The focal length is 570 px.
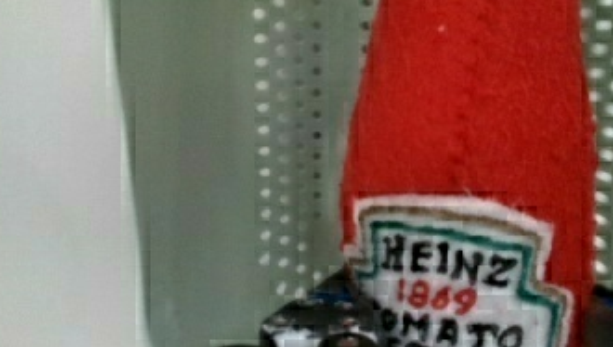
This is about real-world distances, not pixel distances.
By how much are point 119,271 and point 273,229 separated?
0.187ft

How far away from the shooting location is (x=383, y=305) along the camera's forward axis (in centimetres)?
13.3

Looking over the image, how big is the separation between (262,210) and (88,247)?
0.063 meters

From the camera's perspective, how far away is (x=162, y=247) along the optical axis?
0.672ft

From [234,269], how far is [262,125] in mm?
52

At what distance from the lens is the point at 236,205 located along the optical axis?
0.200m

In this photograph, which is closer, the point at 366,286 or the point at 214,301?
the point at 366,286

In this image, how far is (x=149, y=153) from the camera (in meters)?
0.201

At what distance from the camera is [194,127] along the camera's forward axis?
197mm

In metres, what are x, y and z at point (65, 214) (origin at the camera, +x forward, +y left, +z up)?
(0.207, 0.084, -0.014)

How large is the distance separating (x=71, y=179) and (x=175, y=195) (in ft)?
0.121

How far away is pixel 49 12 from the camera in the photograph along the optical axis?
0.199 m

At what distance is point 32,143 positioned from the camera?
0.206m

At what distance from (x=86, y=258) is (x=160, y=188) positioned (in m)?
0.037

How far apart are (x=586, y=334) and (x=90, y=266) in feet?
0.531

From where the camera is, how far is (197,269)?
20.4 cm

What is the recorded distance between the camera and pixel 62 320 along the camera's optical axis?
0.688ft

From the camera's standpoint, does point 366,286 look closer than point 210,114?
Yes

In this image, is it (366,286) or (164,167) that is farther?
(164,167)

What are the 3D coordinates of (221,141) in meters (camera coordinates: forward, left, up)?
(0.197, 0.029, 0.011)

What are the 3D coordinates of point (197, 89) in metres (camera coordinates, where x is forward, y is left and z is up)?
(0.194, 0.036, 0.028)
